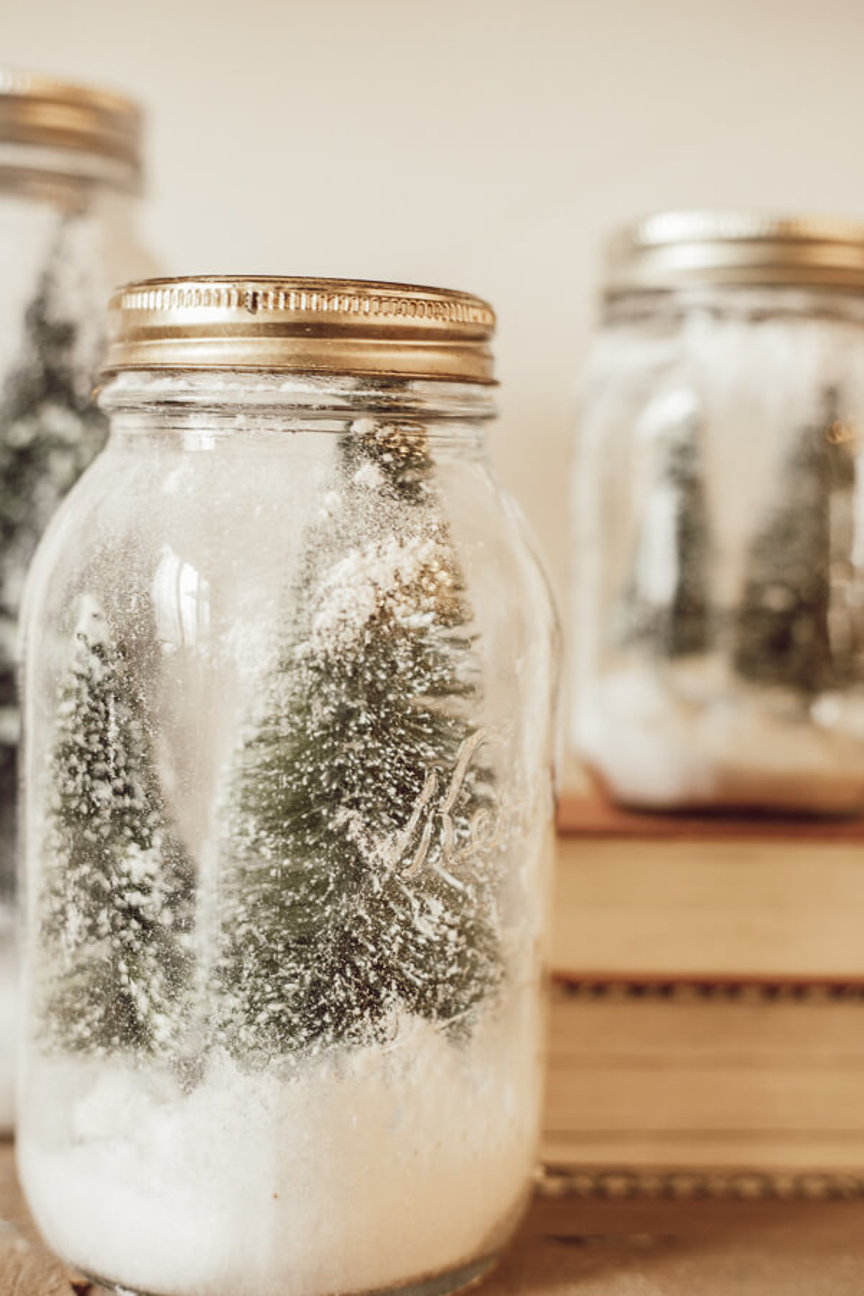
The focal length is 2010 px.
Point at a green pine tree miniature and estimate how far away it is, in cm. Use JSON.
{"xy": [360, 784], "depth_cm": 38.2}
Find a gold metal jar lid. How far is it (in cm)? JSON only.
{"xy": [301, 327], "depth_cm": 37.0}
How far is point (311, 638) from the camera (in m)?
0.379
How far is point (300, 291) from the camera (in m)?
0.369
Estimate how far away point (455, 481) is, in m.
0.404
